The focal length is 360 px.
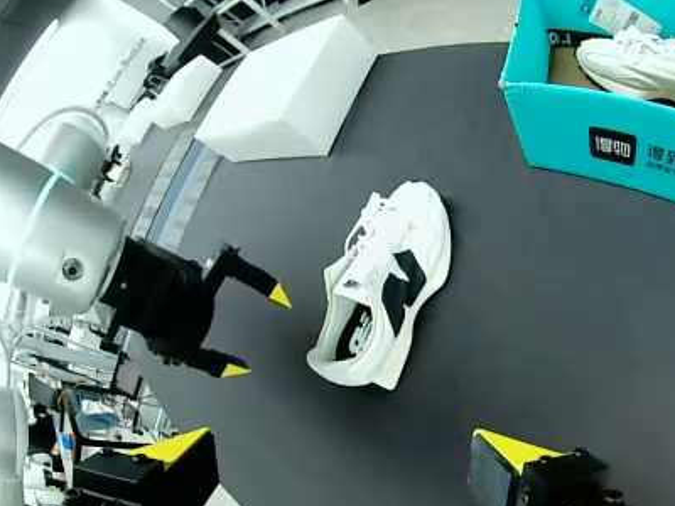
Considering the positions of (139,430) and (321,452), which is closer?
(321,452)

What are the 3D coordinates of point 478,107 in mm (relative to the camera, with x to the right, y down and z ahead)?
(229, -250, 523)

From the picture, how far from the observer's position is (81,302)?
222mm

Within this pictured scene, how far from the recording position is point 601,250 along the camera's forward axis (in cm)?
33.7

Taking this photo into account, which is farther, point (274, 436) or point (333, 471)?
point (274, 436)

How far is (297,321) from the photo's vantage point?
57.8 cm

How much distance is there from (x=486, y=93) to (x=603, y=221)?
0.298 m

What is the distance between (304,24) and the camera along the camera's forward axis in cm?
320.8

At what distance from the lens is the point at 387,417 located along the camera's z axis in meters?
0.421

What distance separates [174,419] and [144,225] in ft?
2.885

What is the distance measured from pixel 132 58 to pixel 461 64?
13.336 ft

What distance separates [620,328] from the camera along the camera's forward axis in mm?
294

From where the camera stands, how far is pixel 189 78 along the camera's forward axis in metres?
1.393

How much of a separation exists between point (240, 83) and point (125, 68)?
11.745 feet

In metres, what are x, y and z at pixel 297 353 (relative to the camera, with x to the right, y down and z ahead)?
(-0.065, 0.161, 0.555)

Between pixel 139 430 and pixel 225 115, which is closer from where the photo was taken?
pixel 225 115

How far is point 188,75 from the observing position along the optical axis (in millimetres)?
1384
